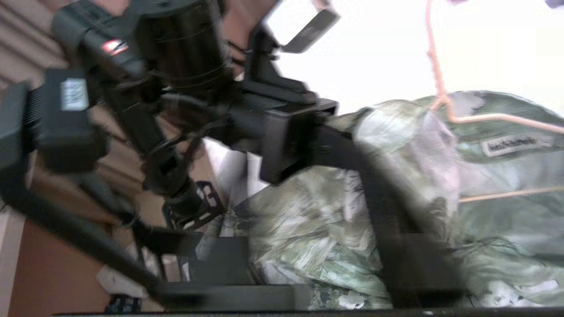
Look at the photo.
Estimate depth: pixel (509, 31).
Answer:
62.9cm.
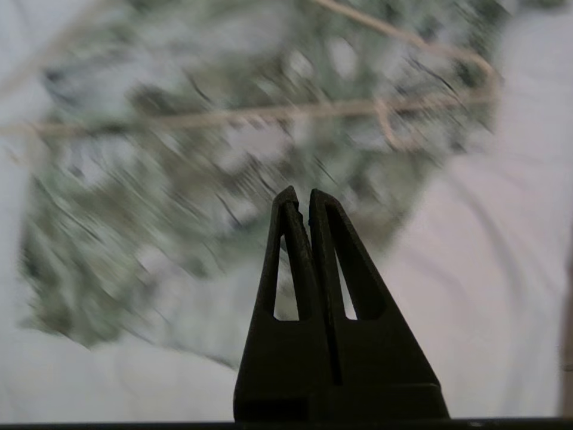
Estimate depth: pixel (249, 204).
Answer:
28.3cm.
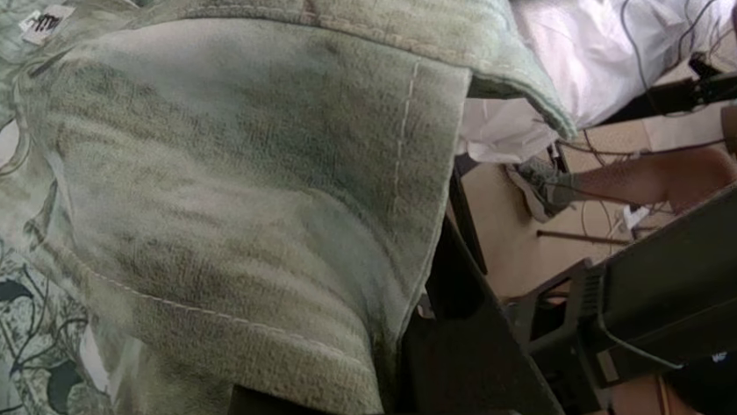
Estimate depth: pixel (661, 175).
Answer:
161.8cm.
